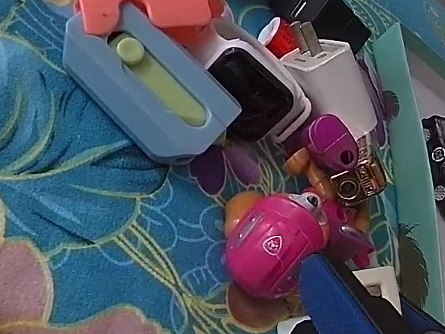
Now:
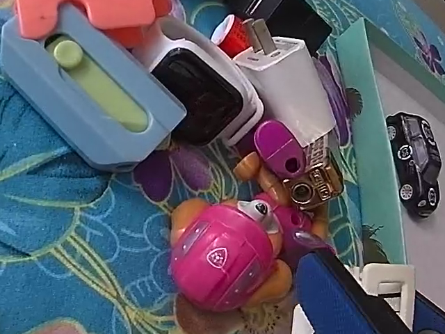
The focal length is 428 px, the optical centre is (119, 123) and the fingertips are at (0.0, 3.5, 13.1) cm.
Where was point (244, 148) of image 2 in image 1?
[291, 146]
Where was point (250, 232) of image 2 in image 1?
[303, 221]
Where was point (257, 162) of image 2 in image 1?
[307, 157]
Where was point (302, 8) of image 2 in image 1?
[343, 12]
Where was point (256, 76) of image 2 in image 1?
[303, 76]
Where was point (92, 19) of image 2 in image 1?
[151, 17]
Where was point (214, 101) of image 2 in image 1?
[262, 101]
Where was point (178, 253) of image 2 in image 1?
[233, 242]
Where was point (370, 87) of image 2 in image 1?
[407, 90]
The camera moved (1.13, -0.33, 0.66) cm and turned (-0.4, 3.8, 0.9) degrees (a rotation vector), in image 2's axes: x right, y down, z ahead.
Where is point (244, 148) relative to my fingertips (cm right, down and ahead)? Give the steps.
In image 1: (291, 146)
Lens distortion: too large to triangulate
Estimated depth ≈ 17.6 cm
Right of the camera ≈ 5.3 cm
Down from the camera ≈ 1.1 cm
Offset = (right, down, depth) − fingertips = (5.3, 1.1, 17.6) − (0.0, 3.5, 13.1) = (5.3, -2.4, 4.5) cm
Between the fingers? no
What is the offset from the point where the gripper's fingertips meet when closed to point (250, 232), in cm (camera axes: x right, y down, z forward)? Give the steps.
In image 1: (303, 221)
Lens distortion: too large to triangulate
Estimated depth ≈ 12.3 cm
Right of the camera ≈ 4.0 cm
Down from the camera ≈ 3.3 cm
Offset = (right, down, depth) − fingertips = (4.0, 3.3, 12.3) − (0.0, 3.5, 13.1) = (4.0, -0.2, -0.8) cm
Between the fingers? maybe
